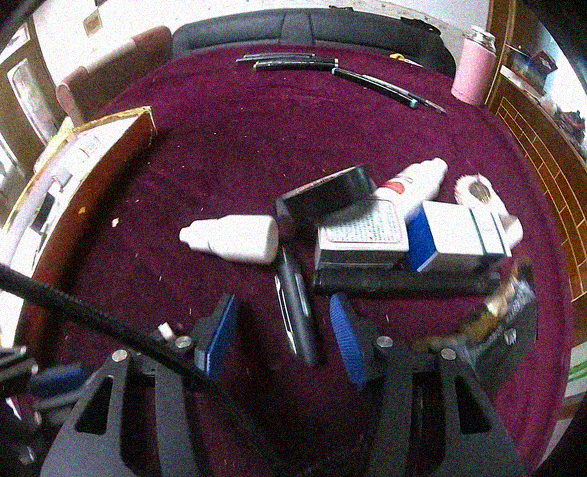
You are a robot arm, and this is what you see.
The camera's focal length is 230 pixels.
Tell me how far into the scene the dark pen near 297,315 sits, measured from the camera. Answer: Approx. 4.4 inches.
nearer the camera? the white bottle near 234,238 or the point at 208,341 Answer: The point at 208,341.
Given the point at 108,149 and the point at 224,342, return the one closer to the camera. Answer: The point at 224,342.
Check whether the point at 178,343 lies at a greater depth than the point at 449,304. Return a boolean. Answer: False
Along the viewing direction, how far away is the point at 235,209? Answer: Approx. 6.3 inches.
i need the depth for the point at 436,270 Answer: Approx. 4.5 inches.
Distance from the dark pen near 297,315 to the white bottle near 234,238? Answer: Approx. 2.1 inches.
